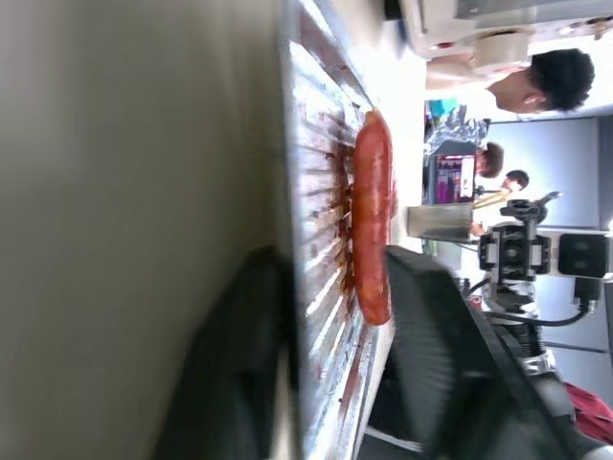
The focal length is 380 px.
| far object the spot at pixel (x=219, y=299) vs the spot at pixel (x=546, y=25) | the spot at pixel (x=546, y=25) |
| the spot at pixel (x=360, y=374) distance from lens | 0.16 m |
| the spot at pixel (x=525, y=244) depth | 0.37 m |
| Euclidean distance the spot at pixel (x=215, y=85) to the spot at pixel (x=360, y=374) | 0.13 m |
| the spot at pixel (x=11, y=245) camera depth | 0.05 m |
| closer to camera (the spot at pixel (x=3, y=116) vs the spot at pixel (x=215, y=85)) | the spot at pixel (x=3, y=116) |
